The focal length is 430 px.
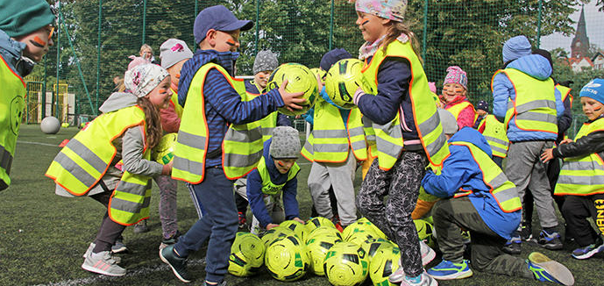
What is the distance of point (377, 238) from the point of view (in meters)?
3.84

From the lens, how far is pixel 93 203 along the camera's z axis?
20.3 feet

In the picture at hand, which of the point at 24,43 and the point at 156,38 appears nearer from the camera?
the point at 24,43

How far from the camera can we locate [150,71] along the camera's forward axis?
3830mm

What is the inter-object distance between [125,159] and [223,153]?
122 centimetres

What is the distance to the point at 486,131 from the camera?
233 inches

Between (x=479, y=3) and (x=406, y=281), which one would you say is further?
(x=479, y=3)

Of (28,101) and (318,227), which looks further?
(28,101)

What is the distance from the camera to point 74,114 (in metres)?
26.2

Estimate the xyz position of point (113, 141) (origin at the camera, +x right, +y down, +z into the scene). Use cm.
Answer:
(-162, -1, 371)

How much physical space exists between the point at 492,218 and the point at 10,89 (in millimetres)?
3529

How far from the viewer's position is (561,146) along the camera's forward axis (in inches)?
178

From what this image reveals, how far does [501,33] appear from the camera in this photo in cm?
1485

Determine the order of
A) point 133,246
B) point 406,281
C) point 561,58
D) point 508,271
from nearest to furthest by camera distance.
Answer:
point 406,281
point 508,271
point 133,246
point 561,58

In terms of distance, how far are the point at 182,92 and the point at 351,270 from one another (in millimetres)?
1810

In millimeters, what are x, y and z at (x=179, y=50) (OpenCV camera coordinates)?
(-1453, -1095, 5127)

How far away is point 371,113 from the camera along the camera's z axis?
2.94 metres

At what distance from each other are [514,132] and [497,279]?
2033 mm

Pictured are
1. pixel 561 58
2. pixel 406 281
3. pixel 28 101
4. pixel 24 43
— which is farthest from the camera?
pixel 28 101

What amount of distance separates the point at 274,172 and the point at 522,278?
253 centimetres

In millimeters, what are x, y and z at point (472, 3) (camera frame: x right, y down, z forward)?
(6115, -4970, 15491)

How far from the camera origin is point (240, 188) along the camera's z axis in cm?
498

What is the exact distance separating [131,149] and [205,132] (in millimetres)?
1116
